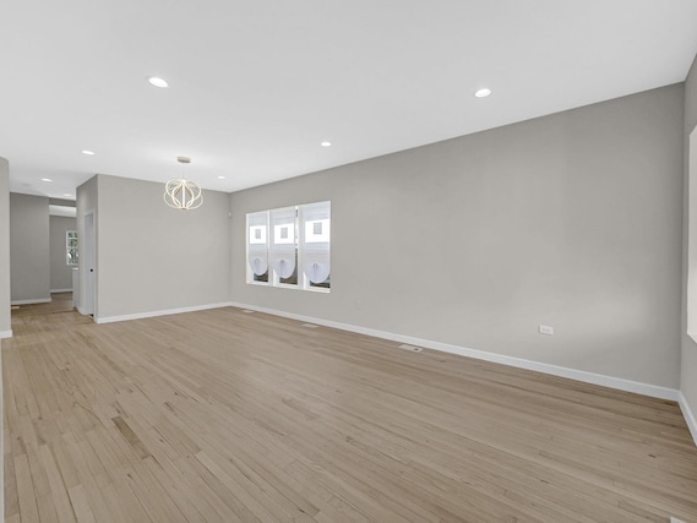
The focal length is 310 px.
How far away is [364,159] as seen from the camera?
16.2ft

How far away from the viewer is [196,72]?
2.54 meters

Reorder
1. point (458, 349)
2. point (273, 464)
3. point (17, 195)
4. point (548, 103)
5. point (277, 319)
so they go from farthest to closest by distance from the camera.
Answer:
point (17, 195) > point (277, 319) > point (458, 349) > point (548, 103) > point (273, 464)

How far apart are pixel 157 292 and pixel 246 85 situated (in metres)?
5.34

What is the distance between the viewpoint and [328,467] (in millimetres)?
1887

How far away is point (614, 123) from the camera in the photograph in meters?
2.84

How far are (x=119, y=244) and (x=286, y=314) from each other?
134 inches

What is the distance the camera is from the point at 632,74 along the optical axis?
2.45 meters

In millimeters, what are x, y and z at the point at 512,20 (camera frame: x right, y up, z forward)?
(1026, 1504, 1899)

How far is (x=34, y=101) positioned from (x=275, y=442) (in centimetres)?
382

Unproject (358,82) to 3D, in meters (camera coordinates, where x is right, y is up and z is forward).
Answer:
(0.09, 1.53, 2.65)

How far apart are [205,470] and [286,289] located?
14.9ft

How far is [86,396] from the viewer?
9.36 feet

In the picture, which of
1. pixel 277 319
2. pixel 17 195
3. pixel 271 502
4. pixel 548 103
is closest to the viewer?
pixel 271 502

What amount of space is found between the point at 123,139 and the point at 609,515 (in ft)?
18.5

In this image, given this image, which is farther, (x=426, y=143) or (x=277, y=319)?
(x=277, y=319)

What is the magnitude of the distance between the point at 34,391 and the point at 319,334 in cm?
313

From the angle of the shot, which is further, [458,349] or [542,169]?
[458,349]

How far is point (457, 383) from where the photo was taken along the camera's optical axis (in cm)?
306

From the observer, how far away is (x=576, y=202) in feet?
10.0

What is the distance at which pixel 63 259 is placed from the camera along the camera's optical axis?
10.1 meters

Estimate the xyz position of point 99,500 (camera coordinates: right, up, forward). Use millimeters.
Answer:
(-1299, -1251, 1665)

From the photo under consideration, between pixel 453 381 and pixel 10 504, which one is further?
pixel 453 381
